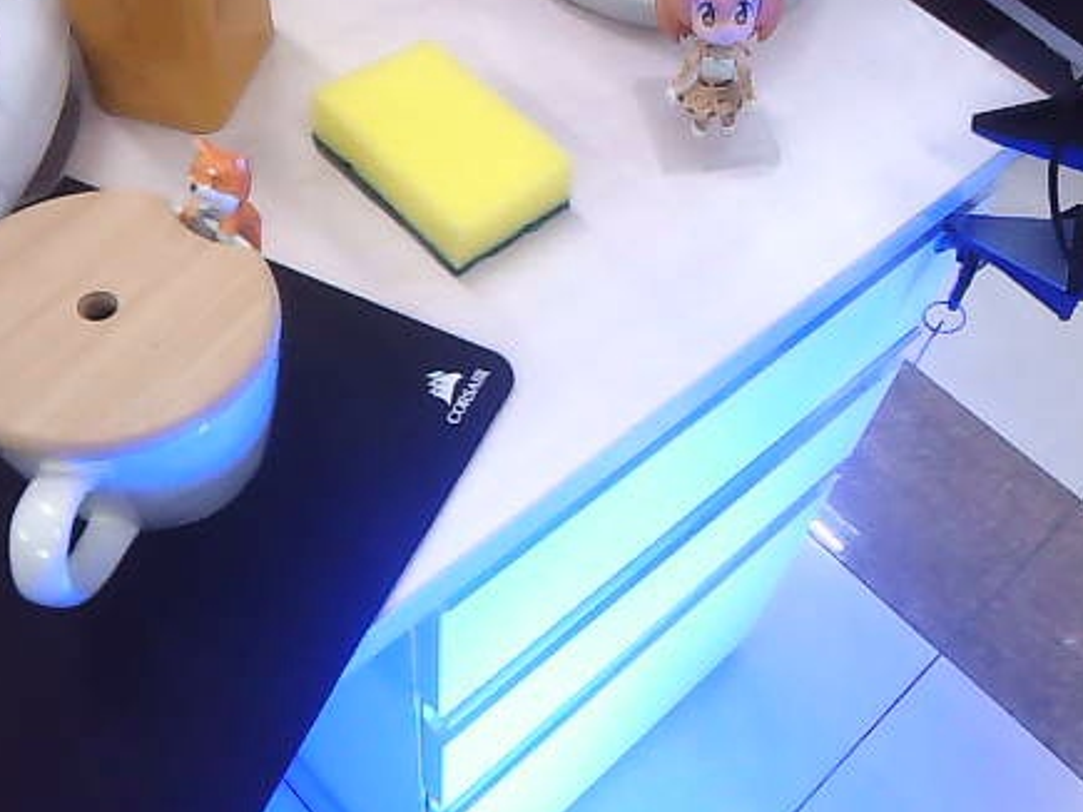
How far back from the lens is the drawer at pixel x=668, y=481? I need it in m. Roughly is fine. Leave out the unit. 0.55
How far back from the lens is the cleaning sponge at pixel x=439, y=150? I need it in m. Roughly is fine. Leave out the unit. 0.49
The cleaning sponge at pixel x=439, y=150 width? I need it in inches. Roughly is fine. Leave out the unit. 3
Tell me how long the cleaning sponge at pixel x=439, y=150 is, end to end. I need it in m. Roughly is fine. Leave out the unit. 0.11
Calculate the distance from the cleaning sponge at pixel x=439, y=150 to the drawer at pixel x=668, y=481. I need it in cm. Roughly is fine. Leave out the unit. 19
